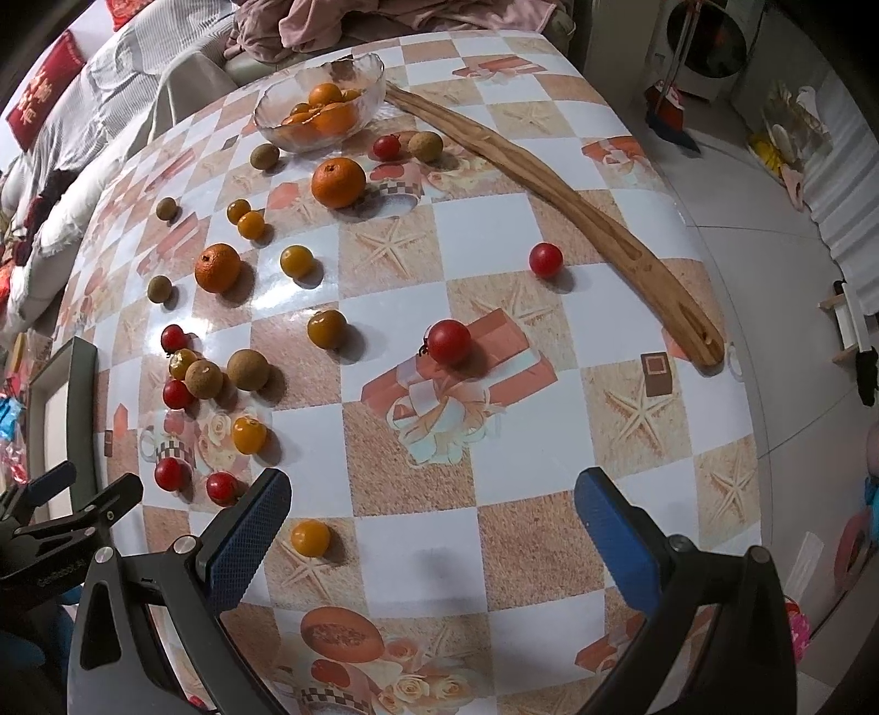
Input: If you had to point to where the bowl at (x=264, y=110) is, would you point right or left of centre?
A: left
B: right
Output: A
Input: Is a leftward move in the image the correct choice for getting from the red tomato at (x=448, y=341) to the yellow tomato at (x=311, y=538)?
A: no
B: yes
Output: B
